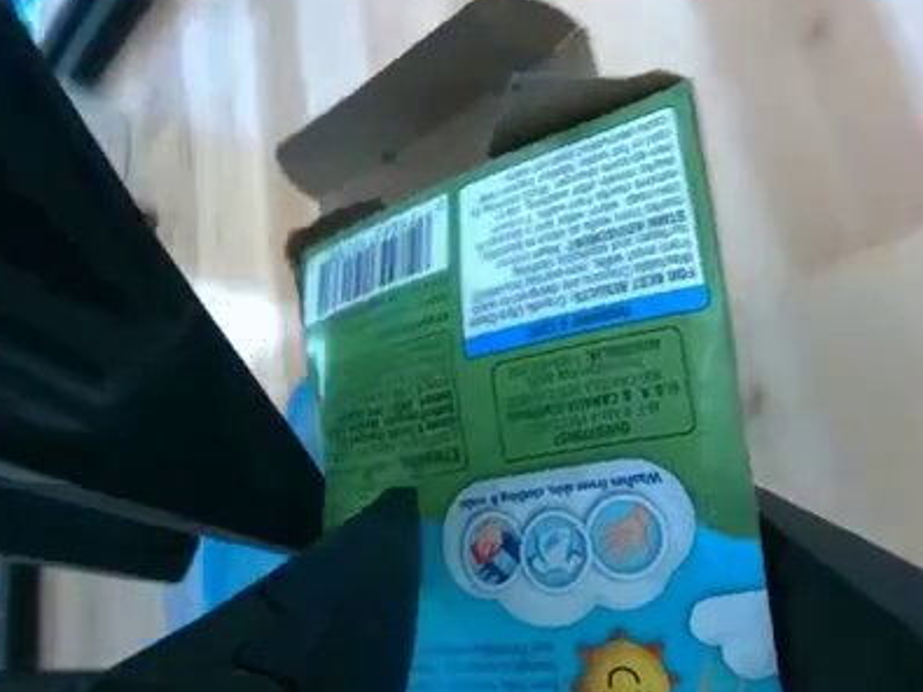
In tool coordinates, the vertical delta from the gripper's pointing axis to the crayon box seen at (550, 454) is 17 millimetres up.
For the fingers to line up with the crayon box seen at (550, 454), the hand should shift 4 millimetres to the left.
